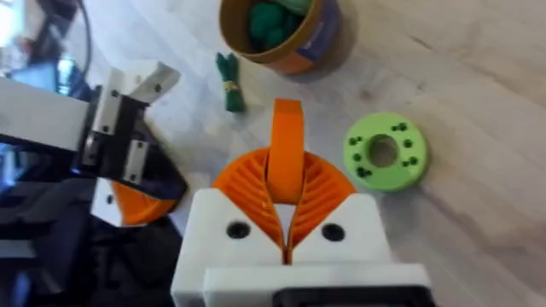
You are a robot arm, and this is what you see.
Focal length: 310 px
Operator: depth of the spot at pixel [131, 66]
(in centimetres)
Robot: 34.6
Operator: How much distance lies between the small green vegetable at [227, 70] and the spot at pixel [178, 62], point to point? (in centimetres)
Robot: 15.3
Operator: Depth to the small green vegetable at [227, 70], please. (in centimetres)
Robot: 48.8
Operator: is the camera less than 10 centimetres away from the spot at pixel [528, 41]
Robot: No.
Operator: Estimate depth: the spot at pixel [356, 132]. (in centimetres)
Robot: 36.1
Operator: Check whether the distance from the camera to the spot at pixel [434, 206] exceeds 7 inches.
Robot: Yes.
